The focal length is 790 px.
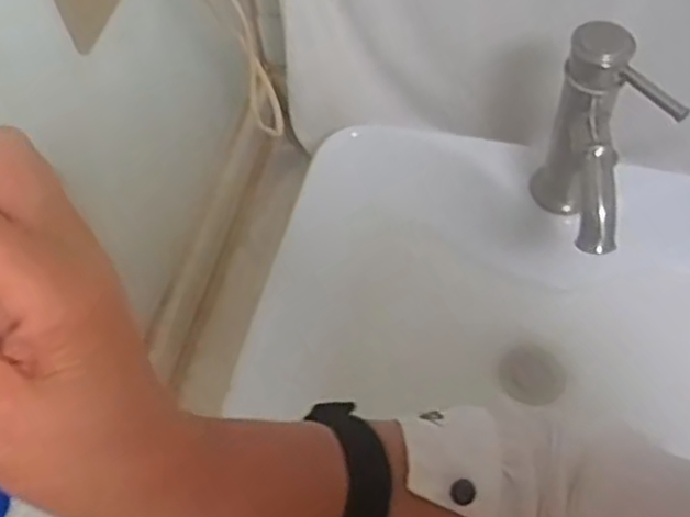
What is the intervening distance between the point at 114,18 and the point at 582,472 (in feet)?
1.465

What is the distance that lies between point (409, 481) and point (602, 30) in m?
0.394

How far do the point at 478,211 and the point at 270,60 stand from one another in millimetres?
324

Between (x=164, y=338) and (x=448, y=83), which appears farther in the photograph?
(x=448, y=83)

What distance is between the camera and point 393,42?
79.3 cm

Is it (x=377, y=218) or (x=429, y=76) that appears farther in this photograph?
(x=429, y=76)

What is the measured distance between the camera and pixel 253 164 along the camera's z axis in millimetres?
906

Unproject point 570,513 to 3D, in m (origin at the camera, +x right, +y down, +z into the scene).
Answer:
(0.100, 0.112, 0.344)

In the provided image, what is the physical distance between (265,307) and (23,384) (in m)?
0.464

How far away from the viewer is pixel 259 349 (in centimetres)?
69.4

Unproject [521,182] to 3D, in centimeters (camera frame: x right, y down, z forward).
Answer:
(17.1, -7.3, 74.9)

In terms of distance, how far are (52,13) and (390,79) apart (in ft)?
1.306

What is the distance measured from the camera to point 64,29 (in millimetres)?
531

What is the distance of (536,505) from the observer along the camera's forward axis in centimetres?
35.0

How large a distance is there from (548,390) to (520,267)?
0.123m

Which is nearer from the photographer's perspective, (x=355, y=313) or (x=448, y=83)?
(x=355, y=313)

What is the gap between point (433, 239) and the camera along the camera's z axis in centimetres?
75.9

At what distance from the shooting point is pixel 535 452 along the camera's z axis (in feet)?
1.176

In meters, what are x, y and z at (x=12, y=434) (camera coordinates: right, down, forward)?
(-0.096, 0.051, 0.241)

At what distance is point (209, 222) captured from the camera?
0.817 meters

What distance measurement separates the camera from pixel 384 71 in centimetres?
82.7
